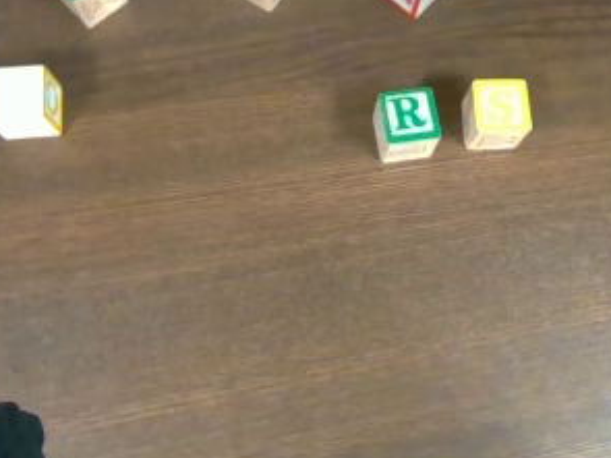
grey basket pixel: No grey basket in this image.
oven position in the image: Not found.
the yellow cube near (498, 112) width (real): 3.7 cm.
